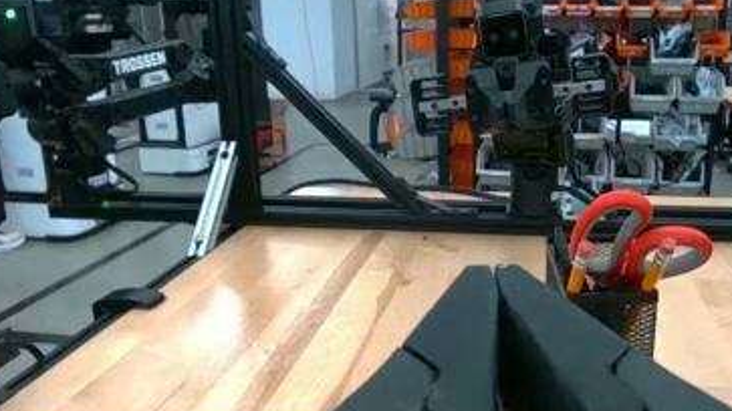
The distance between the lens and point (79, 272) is 3127 mm.
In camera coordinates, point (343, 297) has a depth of 618 mm.
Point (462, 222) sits 768 mm from the camera.
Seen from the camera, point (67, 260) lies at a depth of 3338 mm.
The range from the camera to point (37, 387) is 499 mm.
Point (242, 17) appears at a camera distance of 783 mm.
